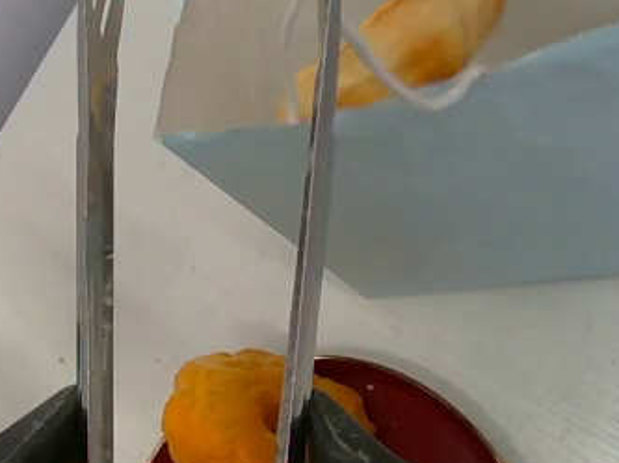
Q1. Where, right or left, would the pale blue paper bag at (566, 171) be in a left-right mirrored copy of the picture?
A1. left

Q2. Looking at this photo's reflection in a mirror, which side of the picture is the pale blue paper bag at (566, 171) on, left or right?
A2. left

